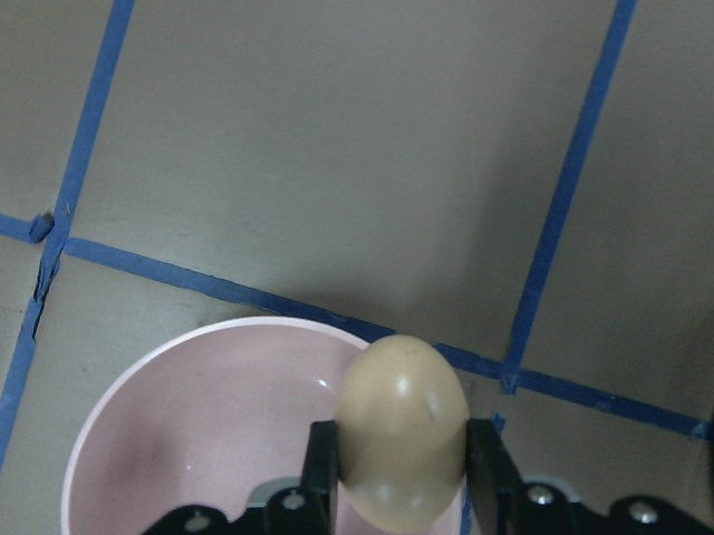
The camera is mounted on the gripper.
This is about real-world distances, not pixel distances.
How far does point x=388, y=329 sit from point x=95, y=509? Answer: approx. 5.8 in
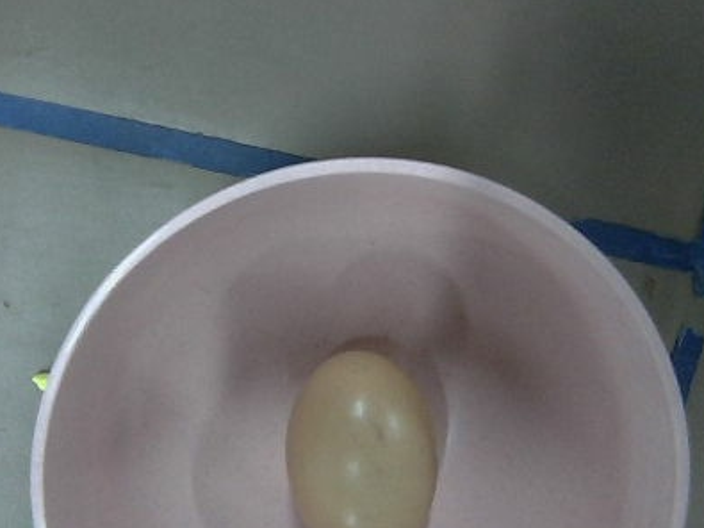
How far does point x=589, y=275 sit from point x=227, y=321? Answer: approx. 4.1 in
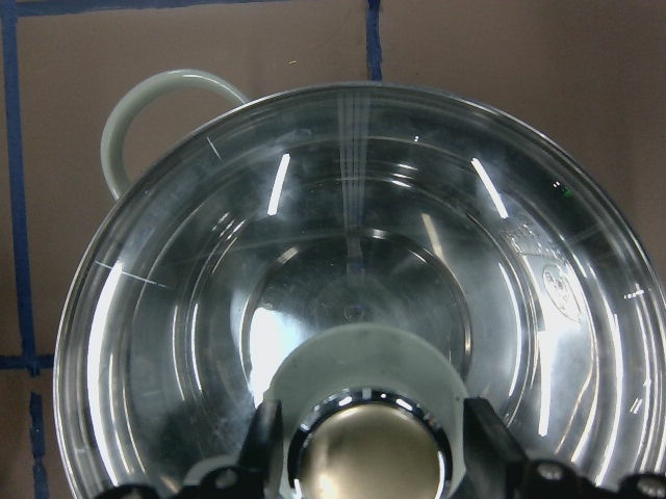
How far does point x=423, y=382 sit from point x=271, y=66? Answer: approx. 9.6 in
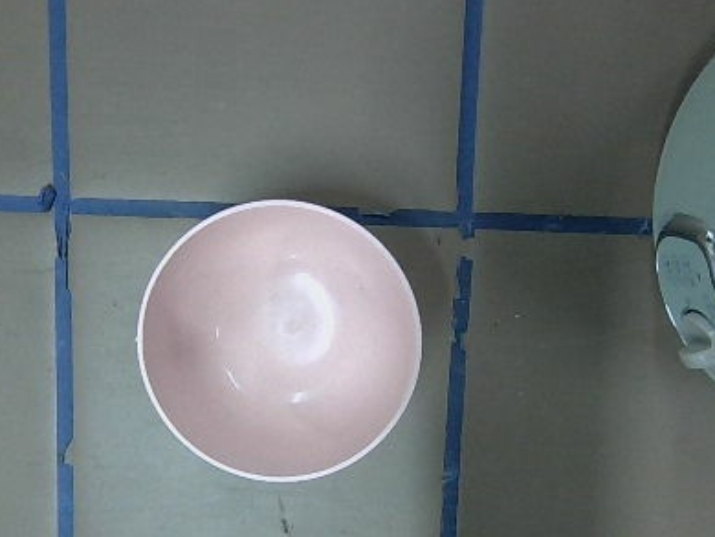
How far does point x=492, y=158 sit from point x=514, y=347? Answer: approx. 4.4 in
